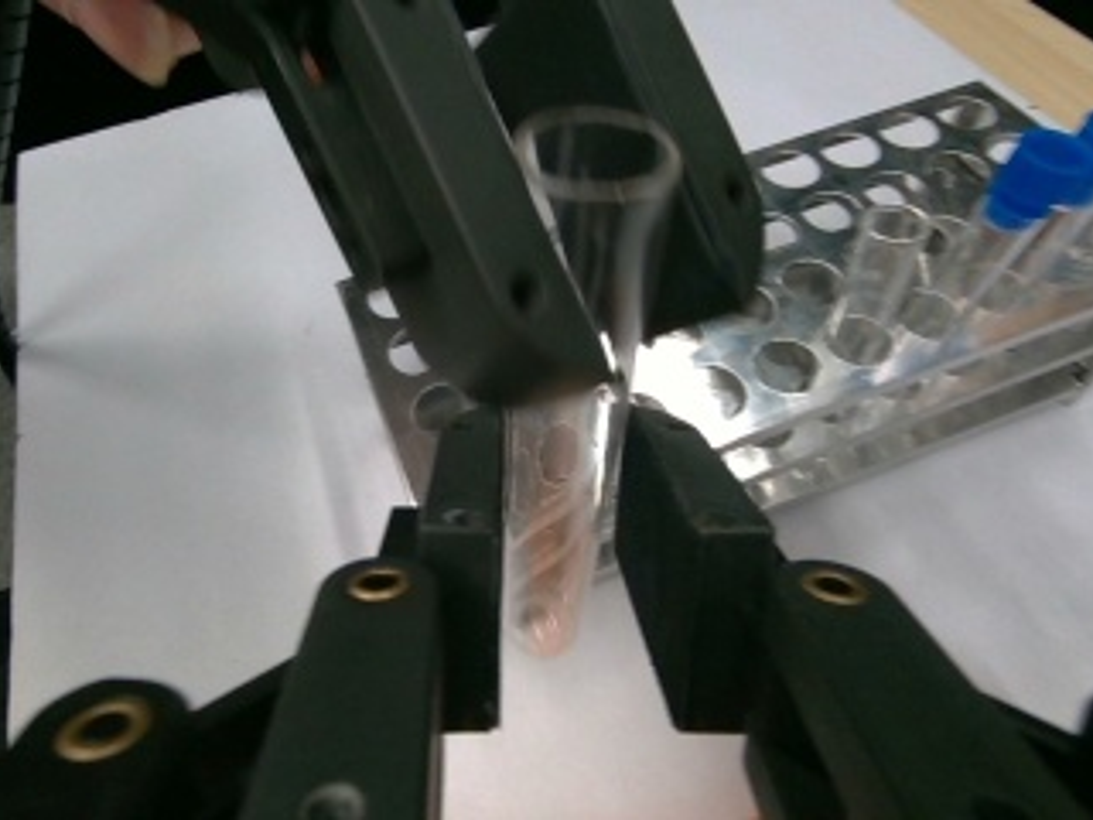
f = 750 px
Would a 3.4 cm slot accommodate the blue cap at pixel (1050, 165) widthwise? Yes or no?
Yes.
